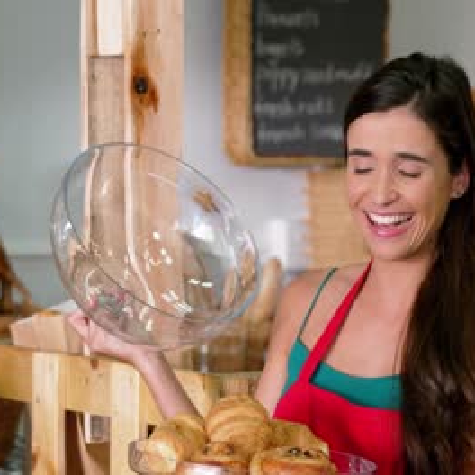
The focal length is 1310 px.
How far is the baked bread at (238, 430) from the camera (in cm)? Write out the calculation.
Endpoints: (205, 428), (272, 428)
Real span ≈ 6.5 cm
Span in pixels = 272 - 205 = 67 px
Depth = focal length × real span / span in pixels = 1310 × 6.5 / 67 = 127.1 cm
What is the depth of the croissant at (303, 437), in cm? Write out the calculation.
Endpoints: (271, 435), (327, 444)
Real span ≈ 5.6 cm
Span in pixels = √((327 - 271)² + (444 - 435)²) = 57 px
Depth = focal length × real span / span in pixels = 1310 × 5.6 / 57 = 128.7 cm
